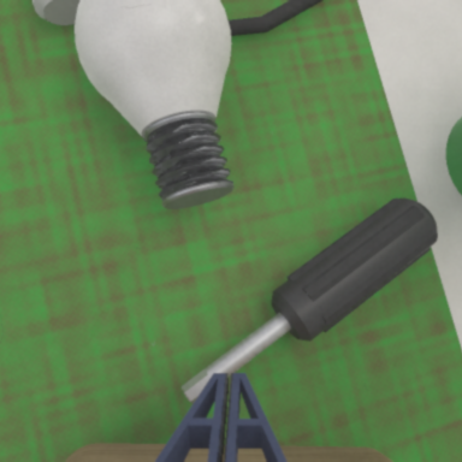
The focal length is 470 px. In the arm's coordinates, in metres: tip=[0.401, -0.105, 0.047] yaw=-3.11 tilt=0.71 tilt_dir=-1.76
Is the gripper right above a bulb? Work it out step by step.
Bulb: pixel (164, 84)
Spot straight below the gripper: (218, 364)
Error right in the image ~ -0.021 m
Error up in the image ~ 0.088 m
Image right, in the arm's axes = (cos(yaw), sin(yaw)) = (cos(-3.11), sin(-3.11)) = (-1.000, -0.032)
Image up, in the arm's axes = (-sin(yaw), cos(yaw)) = (0.032, -1.000)
Move = error right * image right + error up * image up = -0.021 * (-1.000, -0.032) + 0.088 * (0.032, -1.000) = (0.024, -0.087) m
New position = tip + move = (0.401, -0.105) + (0.024, -0.087) = (0.425, -0.192) m
Distance to move = sqrt(0.024**2 + (-0.087)**2) = 0.090 m
Lined up (within 0.02 m)? 0.090 >= 0.02, so no
